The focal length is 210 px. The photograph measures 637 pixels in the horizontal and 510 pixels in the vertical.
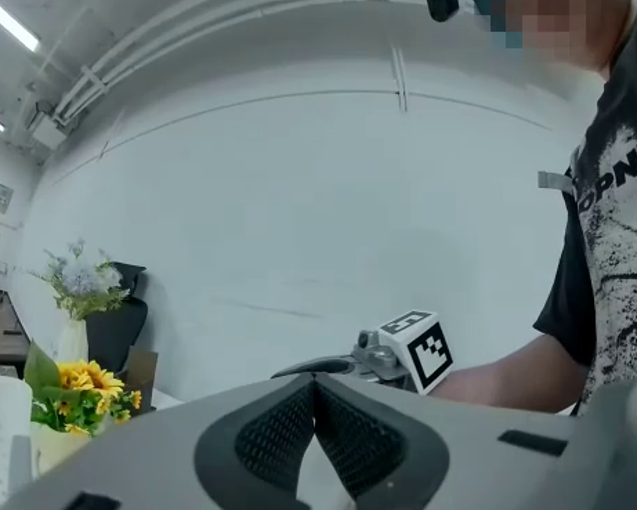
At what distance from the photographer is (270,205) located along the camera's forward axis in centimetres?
82.8

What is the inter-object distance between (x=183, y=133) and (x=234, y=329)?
1.243m

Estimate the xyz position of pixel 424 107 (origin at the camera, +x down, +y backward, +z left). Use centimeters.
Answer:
(-72.5, -85.1, -51.5)

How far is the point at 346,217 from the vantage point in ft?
2.503

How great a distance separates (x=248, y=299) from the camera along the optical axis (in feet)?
2.426

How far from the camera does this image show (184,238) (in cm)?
86.3

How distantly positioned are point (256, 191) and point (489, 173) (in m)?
0.997

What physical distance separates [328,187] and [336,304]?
1.484 feet

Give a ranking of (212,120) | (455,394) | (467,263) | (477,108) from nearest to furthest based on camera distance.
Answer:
(455,394), (467,263), (477,108), (212,120)

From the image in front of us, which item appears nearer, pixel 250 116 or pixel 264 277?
pixel 264 277

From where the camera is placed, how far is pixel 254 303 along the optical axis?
2.398ft

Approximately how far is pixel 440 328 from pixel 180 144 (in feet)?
4.928

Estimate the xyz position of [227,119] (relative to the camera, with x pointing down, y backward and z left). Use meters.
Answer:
(-0.785, -1.035, 0.512)

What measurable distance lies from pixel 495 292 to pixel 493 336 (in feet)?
0.508

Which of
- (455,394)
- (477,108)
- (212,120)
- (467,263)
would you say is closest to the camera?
(455,394)

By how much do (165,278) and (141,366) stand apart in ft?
1.860

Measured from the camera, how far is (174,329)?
75.6cm

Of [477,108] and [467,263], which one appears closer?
[467,263]

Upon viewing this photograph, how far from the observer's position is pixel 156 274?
33.21 inches

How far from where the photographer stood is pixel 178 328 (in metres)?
0.754

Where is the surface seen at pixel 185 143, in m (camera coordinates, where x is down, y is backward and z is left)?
(-0.685, -1.052, 0.783)

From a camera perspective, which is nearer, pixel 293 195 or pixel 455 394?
pixel 455 394

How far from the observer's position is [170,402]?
1.407ft
